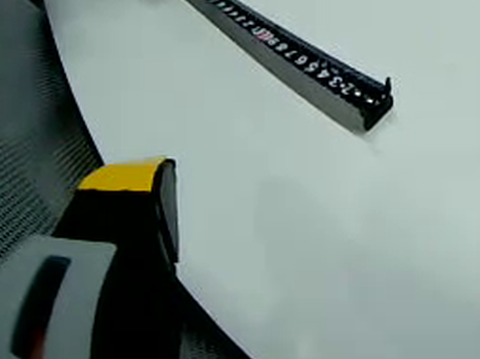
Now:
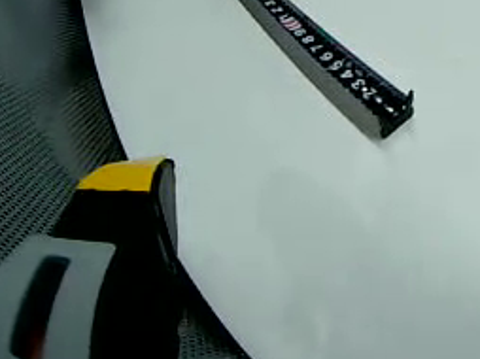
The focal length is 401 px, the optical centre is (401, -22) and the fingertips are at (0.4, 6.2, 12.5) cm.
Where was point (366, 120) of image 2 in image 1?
[348, 115]
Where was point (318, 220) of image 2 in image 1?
[312, 220]
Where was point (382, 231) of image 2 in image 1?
[379, 223]
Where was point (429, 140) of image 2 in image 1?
[414, 131]
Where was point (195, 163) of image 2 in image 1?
[184, 179]
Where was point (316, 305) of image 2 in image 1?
[314, 307]
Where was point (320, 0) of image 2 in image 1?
[290, 13]
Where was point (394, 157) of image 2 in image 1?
[380, 149]
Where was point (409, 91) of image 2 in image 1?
[385, 80]
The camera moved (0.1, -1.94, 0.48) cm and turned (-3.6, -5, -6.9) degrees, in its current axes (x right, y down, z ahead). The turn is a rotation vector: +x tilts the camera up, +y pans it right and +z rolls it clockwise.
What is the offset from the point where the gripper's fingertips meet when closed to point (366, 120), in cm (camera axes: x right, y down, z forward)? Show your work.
In image 1: (348, 115)
Lens distortion: small
Corrected for the turn = (348, 115) rotated by (3.6, 5, 6.9) degrees = (370, 81)
Disparity in y = 81 - 120 = -39 px
Pixels from centre = 81 - (-22) = 103 px
Depth = (focal length * move down - pixels from centre * move ahead) / disparity = (401 * (-1.94) - 103 * 0.48) / (-39) = (-777.94 - 49.44) / (-39) = -827.38 / (-39) = 21.2 cm
Right of the camera: about -1.9 cm
Down from the camera: about 7.9 cm
From the fingertips = (right, down, depth) - fingertips = (-1.9, 7.9, 21.2) - (0.4, 6.2, 12.5) = (-2.3, 1.7, 8.7) cm
Would closing now pinch that exact spot? no
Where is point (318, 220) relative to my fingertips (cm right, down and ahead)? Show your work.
In image 1: (312, 220)
Lens distortion: too large to triangulate
Estimated depth: about 17.0 cm
Right of the camera: about -4.1 cm
Down from the camera: about 12.0 cm
From the fingertips = (right, down, depth) - fingertips = (-4.1, 12.0, 17.0) - (0.4, 6.2, 12.5) = (-4.5, 5.8, 4.5) cm
Would closing now pinch that exact spot? no
